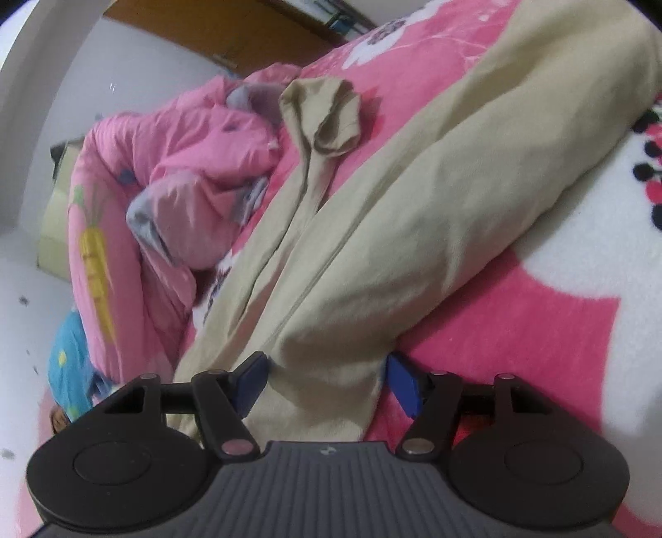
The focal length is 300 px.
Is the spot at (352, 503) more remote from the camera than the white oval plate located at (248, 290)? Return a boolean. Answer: I can't tell, because I don't see any white oval plate.
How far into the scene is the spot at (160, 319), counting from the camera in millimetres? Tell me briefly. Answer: 637 millimetres from the camera.
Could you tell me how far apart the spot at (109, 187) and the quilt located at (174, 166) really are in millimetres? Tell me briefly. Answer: roughly 255 millimetres
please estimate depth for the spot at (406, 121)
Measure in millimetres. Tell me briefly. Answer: Around 290 millimetres.
